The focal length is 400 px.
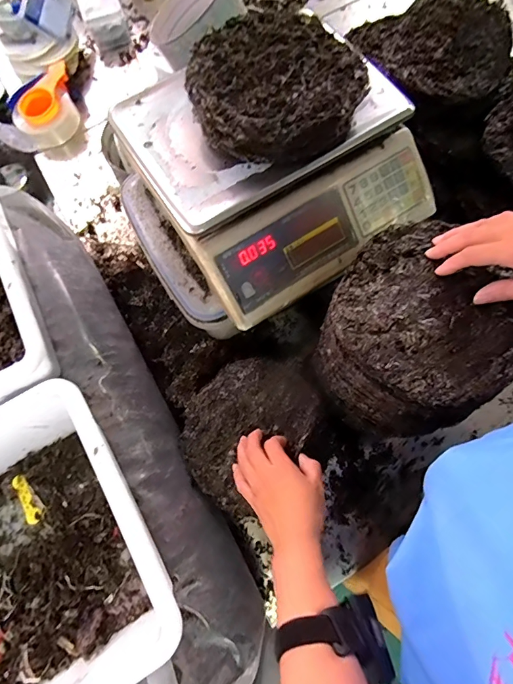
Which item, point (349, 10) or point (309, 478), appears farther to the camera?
point (349, 10)

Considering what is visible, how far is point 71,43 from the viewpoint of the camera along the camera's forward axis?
2.859ft

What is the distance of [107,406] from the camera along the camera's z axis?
535 millimetres

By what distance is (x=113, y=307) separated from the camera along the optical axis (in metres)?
0.65

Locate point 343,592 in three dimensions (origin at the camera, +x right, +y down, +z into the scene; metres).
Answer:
(0.124, 0.357, 0.576)

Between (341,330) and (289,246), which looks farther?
(289,246)

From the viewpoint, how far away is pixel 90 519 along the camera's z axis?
0.46m

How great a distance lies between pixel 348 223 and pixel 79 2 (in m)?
0.87

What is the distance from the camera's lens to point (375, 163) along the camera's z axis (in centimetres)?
51.5

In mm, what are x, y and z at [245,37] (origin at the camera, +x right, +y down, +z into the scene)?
(-13, -356, 470)

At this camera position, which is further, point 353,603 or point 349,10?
point 349,10

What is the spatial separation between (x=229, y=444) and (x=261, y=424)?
5.1cm

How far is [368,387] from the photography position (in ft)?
1.34

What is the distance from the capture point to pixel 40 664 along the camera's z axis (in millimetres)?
423

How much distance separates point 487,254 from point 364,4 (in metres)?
0.92

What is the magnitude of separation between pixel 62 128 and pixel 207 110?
60.0 cm

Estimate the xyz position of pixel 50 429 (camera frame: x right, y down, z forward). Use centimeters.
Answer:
(-24.2, 10.2, 47.4)

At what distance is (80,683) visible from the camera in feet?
1.20

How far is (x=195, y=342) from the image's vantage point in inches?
27.41

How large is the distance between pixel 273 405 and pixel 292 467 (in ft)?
0.34

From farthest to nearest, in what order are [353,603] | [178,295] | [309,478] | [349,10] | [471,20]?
[349,10] > [471,20] > [178,295] > [309,478] > [353,603]

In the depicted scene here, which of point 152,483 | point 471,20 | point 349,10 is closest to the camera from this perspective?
point 152,483

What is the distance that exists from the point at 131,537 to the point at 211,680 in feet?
0.65
